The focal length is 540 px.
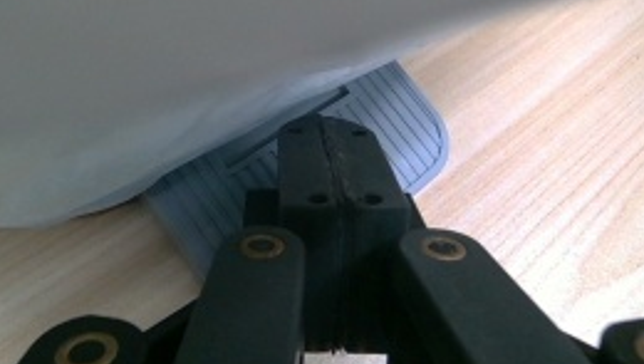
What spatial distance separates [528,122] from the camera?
0.510ft

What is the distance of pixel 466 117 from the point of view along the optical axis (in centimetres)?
15.1

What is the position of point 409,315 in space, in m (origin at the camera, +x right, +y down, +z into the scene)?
(0.011, 0.017, 0.070)

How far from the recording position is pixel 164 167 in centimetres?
10.0

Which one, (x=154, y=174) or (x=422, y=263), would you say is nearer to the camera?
(x=422, y=263)

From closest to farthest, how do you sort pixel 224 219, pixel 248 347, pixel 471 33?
pixel 248 347
pixel 224 219
pixel 471 33

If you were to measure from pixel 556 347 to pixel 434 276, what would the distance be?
0.015 meters

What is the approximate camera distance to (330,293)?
8.2cm

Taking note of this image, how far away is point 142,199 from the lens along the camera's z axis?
0.332 ft

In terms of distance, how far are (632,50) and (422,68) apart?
0.262ft

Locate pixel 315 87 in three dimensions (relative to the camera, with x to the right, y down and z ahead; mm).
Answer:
(-2, -20, 113)

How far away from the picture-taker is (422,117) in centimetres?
13.9

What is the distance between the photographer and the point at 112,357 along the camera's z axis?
0.190ft

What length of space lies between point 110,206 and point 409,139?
7.2 centimetres

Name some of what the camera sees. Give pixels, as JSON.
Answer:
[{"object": "ribbed grey pedal", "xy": [385, 122]}]

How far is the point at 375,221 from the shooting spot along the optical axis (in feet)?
0.261

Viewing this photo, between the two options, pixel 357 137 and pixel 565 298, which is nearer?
pixel 357 137

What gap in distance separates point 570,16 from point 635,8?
0.030 m
